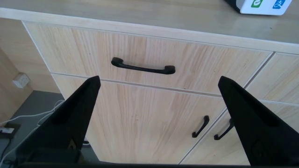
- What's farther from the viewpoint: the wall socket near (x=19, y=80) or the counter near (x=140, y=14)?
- the wall socket
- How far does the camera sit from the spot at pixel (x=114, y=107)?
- 17.0 inches
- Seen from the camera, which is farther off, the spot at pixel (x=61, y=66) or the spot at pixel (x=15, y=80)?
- the spot at pixel (x=15, y=80)
